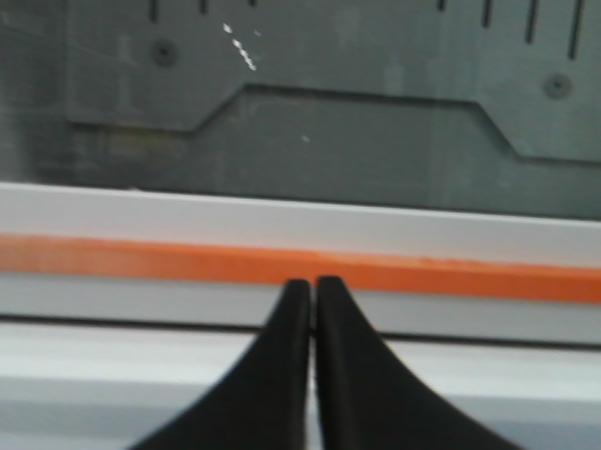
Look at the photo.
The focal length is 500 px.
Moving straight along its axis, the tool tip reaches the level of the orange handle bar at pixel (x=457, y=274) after 226 mm.
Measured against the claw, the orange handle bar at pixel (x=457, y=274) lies right.
